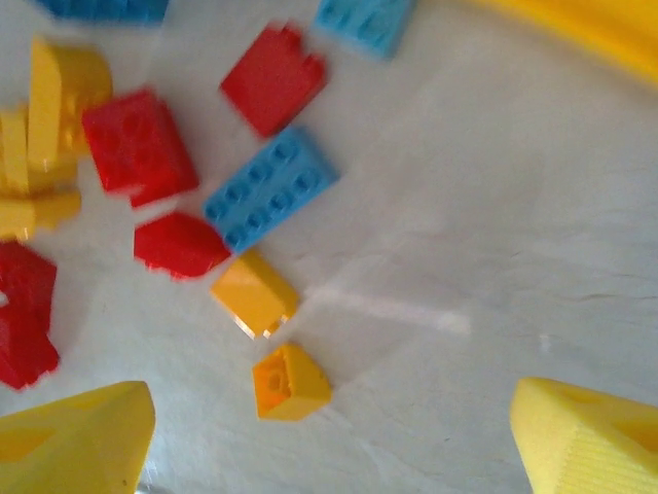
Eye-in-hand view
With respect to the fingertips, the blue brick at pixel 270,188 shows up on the left side of the frame.
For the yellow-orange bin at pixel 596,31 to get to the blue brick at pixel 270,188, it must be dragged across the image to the left.
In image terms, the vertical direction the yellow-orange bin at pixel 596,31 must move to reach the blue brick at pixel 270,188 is down.
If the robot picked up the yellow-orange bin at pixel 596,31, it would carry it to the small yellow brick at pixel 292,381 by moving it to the left in the frame.
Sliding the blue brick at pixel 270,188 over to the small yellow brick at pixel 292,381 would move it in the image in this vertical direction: down.
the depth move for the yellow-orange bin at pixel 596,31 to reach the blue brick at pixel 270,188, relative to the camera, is farther
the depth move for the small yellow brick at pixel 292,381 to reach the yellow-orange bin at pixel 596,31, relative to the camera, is closer
